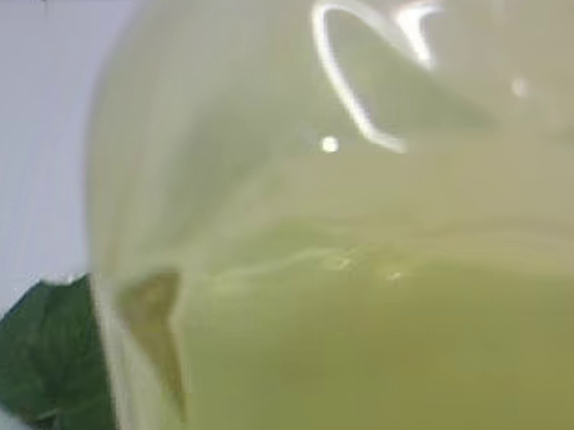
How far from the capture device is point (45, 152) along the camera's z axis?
692mm

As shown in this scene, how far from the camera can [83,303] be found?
1.254 feet

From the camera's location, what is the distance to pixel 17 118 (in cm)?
74.8

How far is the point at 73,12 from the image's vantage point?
994 mm

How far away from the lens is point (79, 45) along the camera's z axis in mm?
904
